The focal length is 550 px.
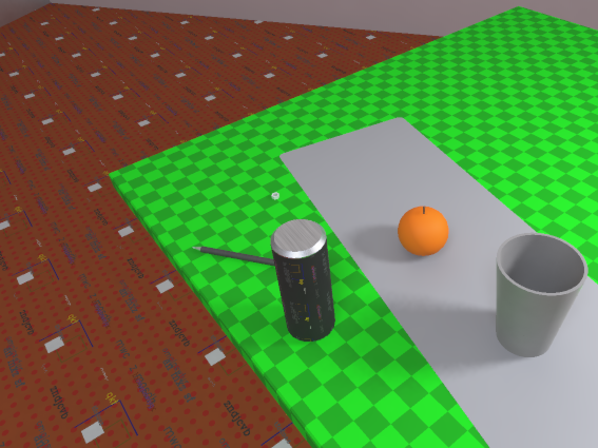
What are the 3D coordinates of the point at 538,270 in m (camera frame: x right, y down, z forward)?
(0.242, 0.047, 0.537)

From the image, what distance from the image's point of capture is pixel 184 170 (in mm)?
856

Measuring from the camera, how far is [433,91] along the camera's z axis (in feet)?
3.159

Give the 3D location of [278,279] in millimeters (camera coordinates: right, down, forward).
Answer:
(-19, 54, 539)

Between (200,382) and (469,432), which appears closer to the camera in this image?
(469,432)

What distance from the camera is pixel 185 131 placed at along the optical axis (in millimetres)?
2620

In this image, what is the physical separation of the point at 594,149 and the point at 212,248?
0.576m

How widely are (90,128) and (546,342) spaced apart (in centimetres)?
260.6

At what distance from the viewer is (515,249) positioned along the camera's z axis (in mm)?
524

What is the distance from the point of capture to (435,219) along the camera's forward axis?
24.74 inches

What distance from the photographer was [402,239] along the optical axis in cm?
64.4

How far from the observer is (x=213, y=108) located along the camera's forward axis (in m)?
2.763

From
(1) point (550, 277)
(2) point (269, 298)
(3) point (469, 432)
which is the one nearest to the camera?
(3) point (469, 432)

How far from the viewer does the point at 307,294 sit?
1.748 ft

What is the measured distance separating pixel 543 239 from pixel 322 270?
8.58 inches

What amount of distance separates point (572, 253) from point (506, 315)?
0.085 m

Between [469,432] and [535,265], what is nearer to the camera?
[469,432]
